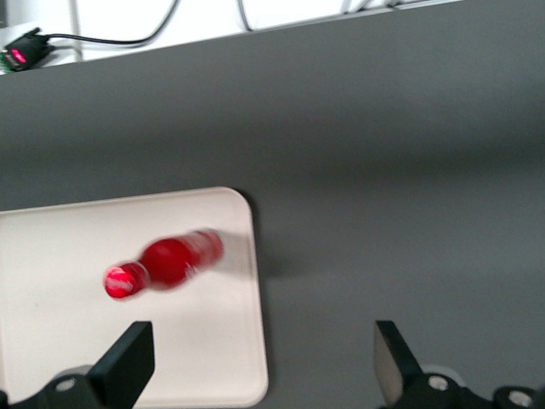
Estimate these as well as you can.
Query: Please identify which of the spot at column 491, row 224 and the spot at column 59, row 226 is nearest the camera.
Result: the spot at column 491, row 224
Query: Tell me the distance from the viewpoint to the spot at column 202, row 351. Roughly is fine. Write numbers in words.
Result: forty-seven centimetres
Query: Is the spot at column 521, row 91 nearer to the point the photo was taken from than the spot at column 158, row 391?
Result: yes
Query: need distance the spot at column 179, row 392 to the spot at column 158, row 391
Roughly is fine. Write numbers in words.
Result: three centimetres
Query: The spot at column 179, row 392: less than 70 centimetres from camera?
Result: yes
Query: From the camera, how far is the spot at column 242, row 374? Roughly is fine. Write numbers in words.
Result: forty-six centimetres
